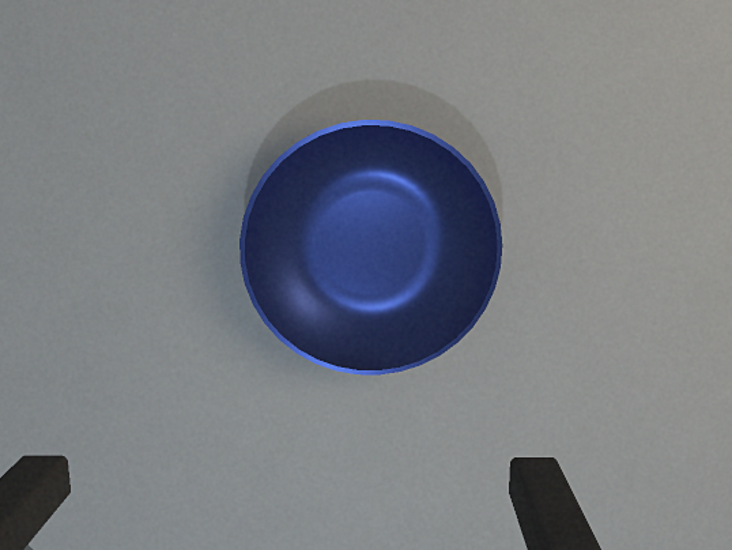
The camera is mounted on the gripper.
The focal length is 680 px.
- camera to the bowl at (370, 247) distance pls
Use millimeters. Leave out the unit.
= 425
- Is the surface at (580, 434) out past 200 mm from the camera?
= yes
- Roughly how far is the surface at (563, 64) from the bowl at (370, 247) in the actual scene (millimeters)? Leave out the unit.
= 159
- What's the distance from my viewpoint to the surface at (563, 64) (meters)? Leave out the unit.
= 0.402
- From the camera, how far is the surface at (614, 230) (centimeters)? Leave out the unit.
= 43.1
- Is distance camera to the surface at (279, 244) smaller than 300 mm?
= no
